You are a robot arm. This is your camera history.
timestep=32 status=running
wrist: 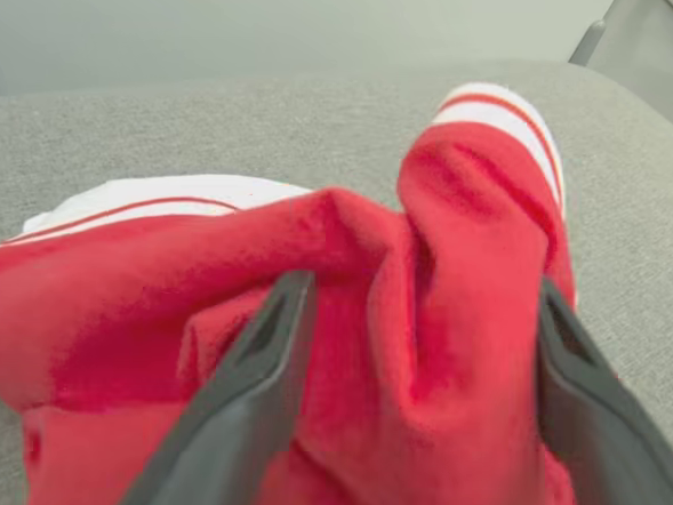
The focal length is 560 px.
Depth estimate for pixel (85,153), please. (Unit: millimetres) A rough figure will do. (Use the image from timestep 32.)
273

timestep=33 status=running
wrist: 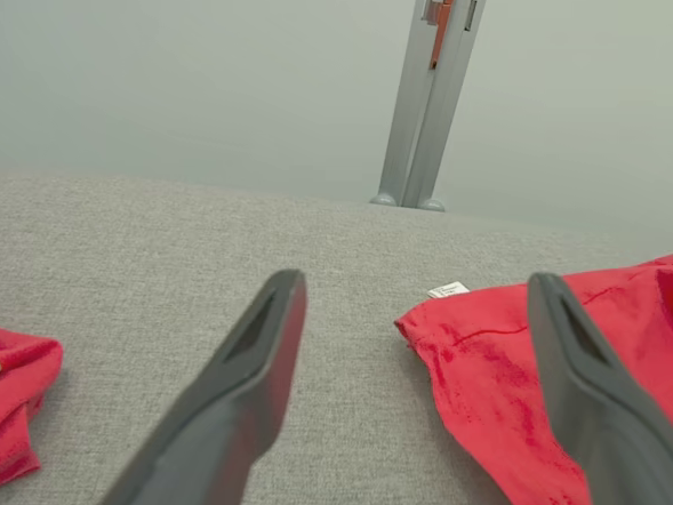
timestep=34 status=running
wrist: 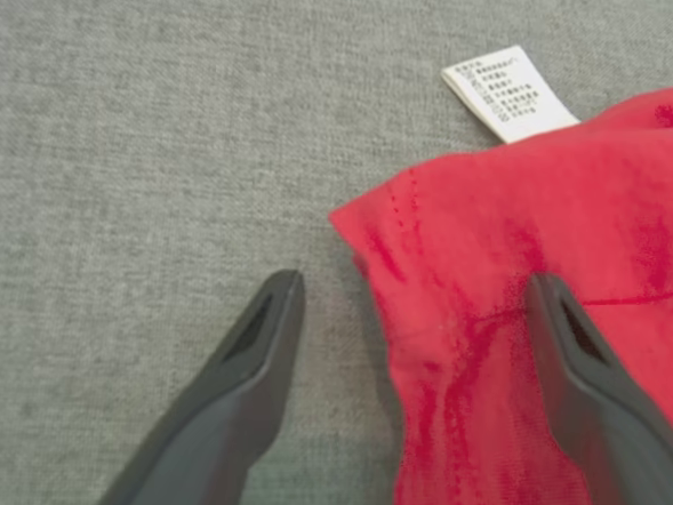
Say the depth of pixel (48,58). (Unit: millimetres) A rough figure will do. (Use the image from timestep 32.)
567

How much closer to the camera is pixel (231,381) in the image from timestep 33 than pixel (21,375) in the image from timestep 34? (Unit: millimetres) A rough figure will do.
22

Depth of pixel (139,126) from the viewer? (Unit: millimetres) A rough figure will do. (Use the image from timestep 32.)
298

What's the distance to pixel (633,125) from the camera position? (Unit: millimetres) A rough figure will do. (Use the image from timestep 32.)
481

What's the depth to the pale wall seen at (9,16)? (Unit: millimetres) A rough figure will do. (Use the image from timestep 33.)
624

